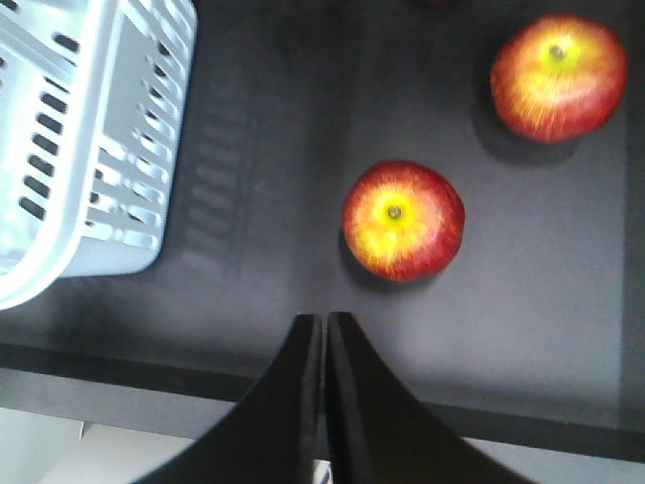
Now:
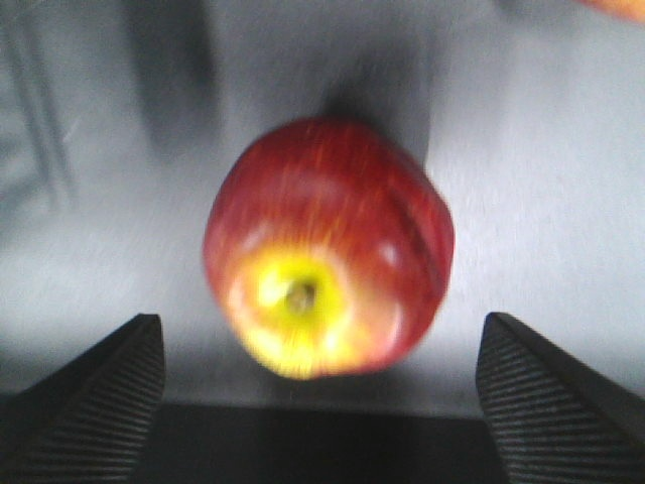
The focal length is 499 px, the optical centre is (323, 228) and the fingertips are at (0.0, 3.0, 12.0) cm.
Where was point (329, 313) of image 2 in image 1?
[406, 221]
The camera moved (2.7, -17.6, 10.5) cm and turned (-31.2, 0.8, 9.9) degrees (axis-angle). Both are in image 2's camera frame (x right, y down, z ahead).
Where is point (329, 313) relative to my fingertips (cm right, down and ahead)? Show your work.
Match in image 1: (406, 221)
Lens distortion: small
Without the rotation = (406, 221) rotated by (31.2, -0.8, -9.9) degrees = (384, -100)
Parallax in y = -100 − 313 = -413 px
Pixels from centre = -100 − 228 = -328 px
Depth = (focal length × move down − pixels from centre × move ahead) / parallax = (499 × (-17.6) − (-328) × 10.5) / (-413) = (-8782.4 − (-3444)) / (-413) = -5338.4 / (-413) = 12.9 cm
Right of the camera = (x − centre x) × depth / focal length = (329 − 323) × 12.9 / 499 = 0.2 cm
Down from the camera = (y − centre y) × depth / focal length = (313 − 228) × 12.9 / 499 = 2.2 cm
From the fingertips = (right, down, depth) − fingertips = (0.2, 2.2, 12.9) − (0.0, 3.0, 12.0) = (0.2, -0.8, 0.9) cm
Is that point where the fingertips would close? maybe
